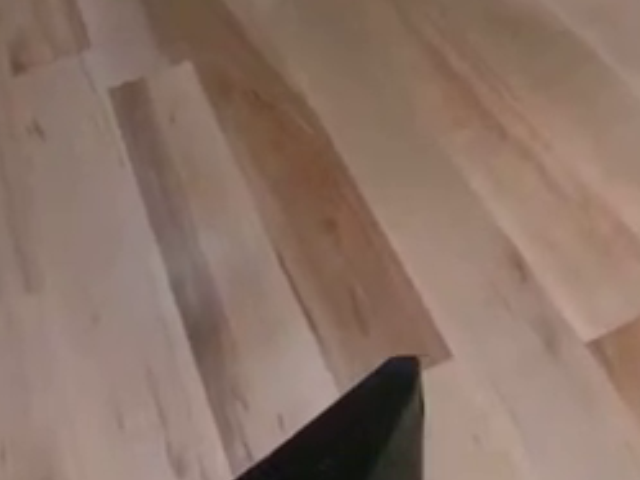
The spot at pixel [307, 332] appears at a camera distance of 0.328 meters.
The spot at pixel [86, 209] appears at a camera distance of 0.401 meters.
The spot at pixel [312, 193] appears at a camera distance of 0.375 meters.
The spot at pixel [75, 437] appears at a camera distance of 0.324 meters.
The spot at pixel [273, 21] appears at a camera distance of 0.464 meters.
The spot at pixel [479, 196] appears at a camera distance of 0.352 meters.
